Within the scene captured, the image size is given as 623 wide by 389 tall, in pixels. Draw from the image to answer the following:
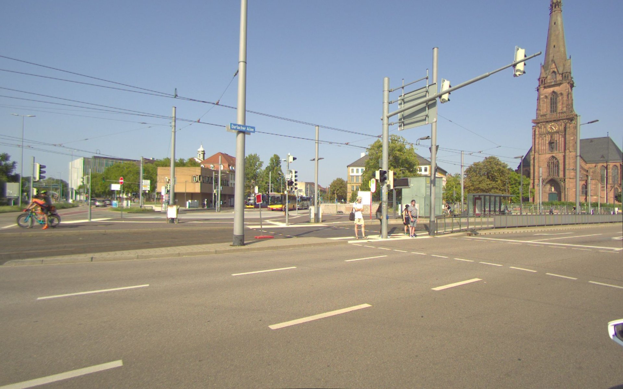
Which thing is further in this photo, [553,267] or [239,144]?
[239,144]

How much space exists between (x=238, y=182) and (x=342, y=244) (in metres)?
4.05

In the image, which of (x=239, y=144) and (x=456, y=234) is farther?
(x=456, y=234)

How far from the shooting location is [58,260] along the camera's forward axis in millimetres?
7783

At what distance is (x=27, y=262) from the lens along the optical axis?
24.5 feet

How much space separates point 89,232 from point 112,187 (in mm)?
33531

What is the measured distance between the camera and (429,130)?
16038 millimetres

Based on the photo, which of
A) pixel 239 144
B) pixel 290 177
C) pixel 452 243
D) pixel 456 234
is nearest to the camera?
pixel 239 144

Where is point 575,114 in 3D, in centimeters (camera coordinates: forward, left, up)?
(2734, -2239, 680)

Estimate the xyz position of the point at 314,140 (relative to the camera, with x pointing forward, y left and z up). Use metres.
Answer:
(24.97, -0.09, 4.21)

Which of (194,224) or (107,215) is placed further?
(107,215)

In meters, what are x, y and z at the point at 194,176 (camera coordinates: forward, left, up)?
(60.79, 22.76, 3.75)

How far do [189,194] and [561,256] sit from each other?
64.7 meters

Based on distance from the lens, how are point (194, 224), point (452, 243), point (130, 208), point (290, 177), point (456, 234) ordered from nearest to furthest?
point (452, 243) → point (456, 234) → point (194, 224) → point (290, 177) → point (130, 208)

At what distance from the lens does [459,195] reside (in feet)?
118

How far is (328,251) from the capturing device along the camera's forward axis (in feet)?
30.6

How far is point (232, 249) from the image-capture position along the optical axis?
31.6 ft

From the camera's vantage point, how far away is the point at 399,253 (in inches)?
348

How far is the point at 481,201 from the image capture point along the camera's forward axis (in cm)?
3887

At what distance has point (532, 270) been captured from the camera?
668 cm

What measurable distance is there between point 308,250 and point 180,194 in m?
61.5

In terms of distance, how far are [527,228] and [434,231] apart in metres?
9.01

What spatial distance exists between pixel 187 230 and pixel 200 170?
157ft
